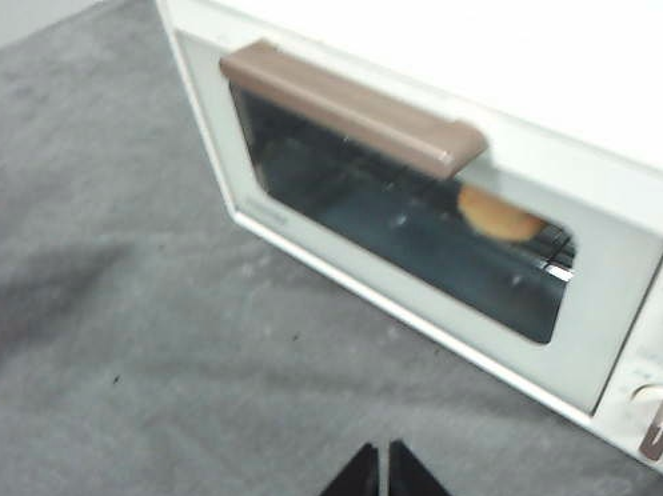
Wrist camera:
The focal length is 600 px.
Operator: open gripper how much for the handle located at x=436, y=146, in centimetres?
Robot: 2.4 cm
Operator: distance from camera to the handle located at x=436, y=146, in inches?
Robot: It's roughly 9.2 in from the lens.
